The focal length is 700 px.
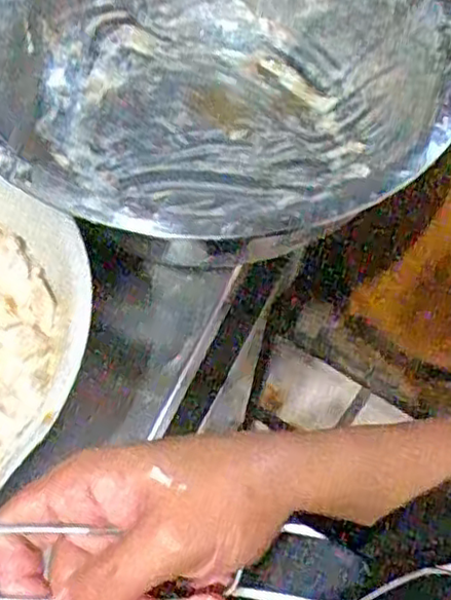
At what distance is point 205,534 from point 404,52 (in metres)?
0.426

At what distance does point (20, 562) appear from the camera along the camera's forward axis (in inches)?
10.31

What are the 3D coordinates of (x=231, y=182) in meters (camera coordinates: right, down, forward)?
(0.005, -0.091, 0.551)

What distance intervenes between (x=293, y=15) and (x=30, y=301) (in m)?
0.366

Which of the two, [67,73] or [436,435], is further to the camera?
[67,73]

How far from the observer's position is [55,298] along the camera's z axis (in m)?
0.414

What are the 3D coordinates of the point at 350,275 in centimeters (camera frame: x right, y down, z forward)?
(7.7, -1.5, 43.4)

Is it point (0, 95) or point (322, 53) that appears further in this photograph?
point (322, 53)

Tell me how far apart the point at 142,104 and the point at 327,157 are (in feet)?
0.531

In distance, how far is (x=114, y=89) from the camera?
0.594 meters

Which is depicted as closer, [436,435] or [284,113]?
[436,435]

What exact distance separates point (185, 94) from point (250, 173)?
10.0 cm

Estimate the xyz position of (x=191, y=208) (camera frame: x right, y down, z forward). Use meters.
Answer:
(-0.026, -0.069, 0.529)

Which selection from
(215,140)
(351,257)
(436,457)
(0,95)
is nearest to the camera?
(436,457)

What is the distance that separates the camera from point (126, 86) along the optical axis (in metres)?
0.597

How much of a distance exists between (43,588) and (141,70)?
1.520 feet

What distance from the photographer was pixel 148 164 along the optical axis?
21.70 inches

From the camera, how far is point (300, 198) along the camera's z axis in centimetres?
54.5

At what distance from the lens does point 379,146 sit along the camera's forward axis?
1.773 ft

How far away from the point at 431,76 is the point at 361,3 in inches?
4.66

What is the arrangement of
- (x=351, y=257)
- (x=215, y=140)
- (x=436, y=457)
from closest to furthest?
1. (x=436, y=457)
2. (x=351, y=257)
3. (x=215, y=140)

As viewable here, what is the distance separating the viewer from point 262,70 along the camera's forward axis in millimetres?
620

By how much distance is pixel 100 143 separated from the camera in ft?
1.851
